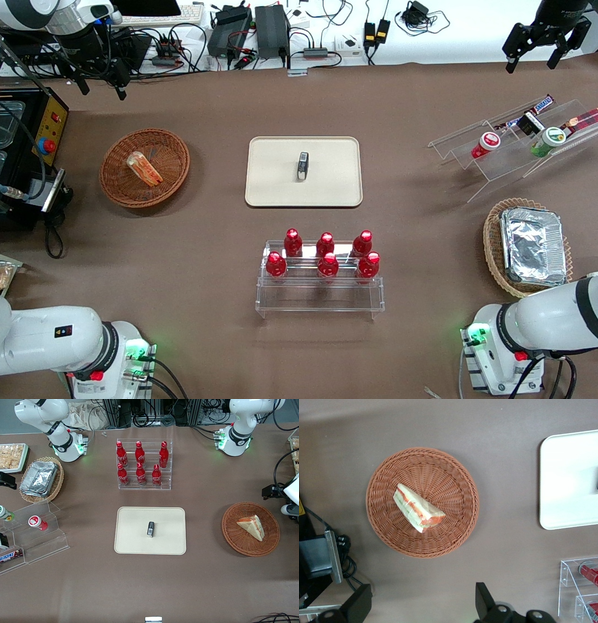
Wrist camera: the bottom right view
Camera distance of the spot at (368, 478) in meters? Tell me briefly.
About 0.504 metres.
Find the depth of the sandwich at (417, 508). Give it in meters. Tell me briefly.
Roughly 0.442 metres from the viewpoint.
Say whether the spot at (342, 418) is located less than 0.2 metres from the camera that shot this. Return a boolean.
false
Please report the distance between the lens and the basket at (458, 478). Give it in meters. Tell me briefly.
About 0.482 metres.
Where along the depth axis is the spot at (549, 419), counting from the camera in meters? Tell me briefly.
Looks like 0.472 metres.
